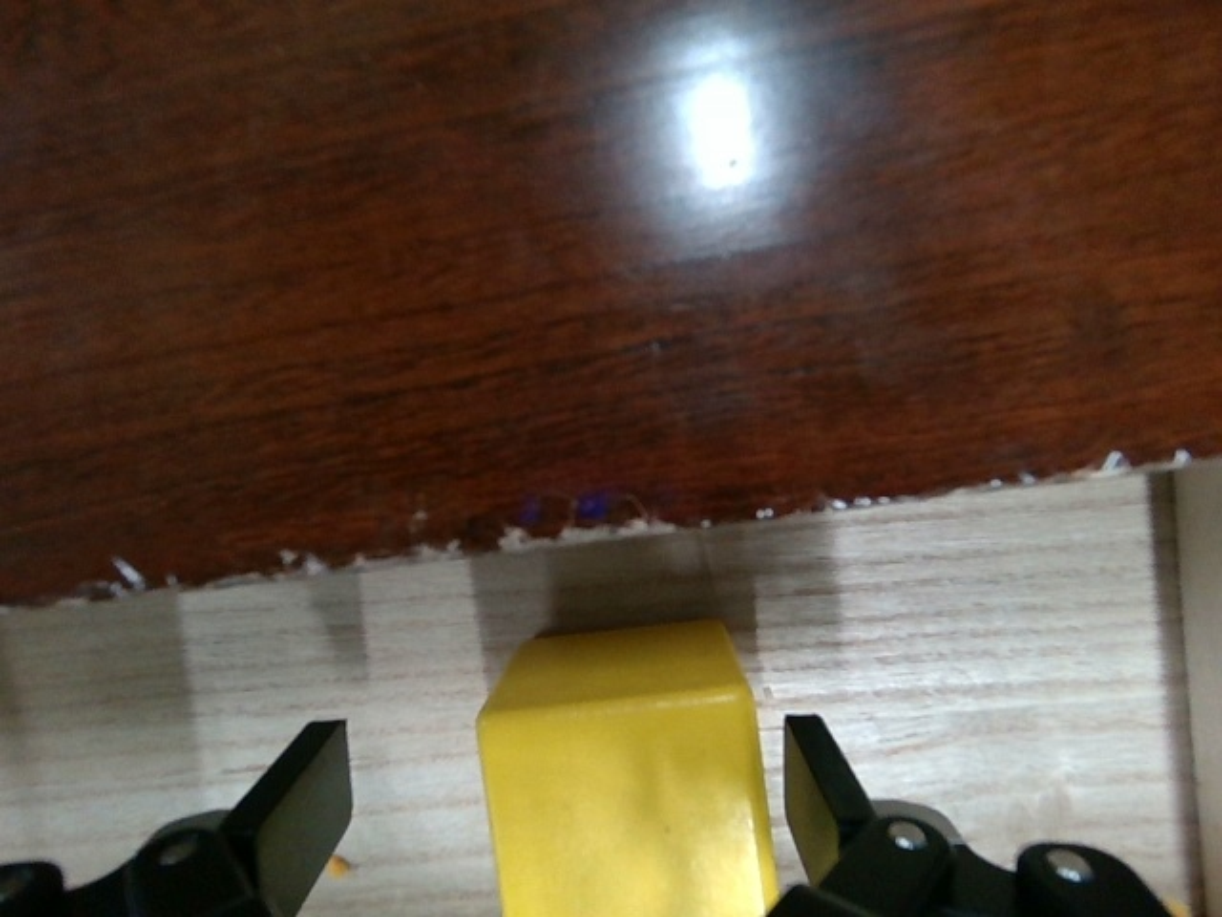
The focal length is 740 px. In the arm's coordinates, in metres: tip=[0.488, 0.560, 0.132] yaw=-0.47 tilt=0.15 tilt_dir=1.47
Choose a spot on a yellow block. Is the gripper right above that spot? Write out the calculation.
Yellow block: pixel (617, 734)
Spot straight below the gripper: (566, 730)
Error right in the picture ≈ 0.013 m
Error up in the picture ≈ 0.011 m
Picture right, in the arm's axes = (cos(yaw), sin(yaw)) = (cos(-0.47), sin(-0.47)) = (0.892, -0.453)
Picture up, in the arm's axes = (-sin(yaw), cos(yaw)) = (0.453, 0.892)
Move = error right · picture right + error up · picture up = 0.013 · (0.892, -0.453) + 0.011 · (0.453, 0.892) = (0.017, 0.004) m
New position = tip + move = (0.488, 0.560) + (0.017, 0.004) = (0.505, 0.564) m
Distance to move = √(0.017² + 0.004²) = 0.017 m
Lined up (within 0.02 m)? 0.017 < 0.02, so yes
